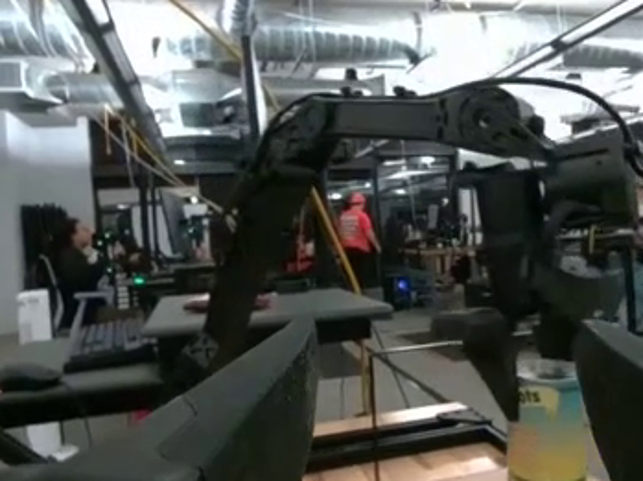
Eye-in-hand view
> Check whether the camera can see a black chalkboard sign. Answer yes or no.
No
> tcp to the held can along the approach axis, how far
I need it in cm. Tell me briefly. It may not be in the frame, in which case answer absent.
32.9 cm forward.
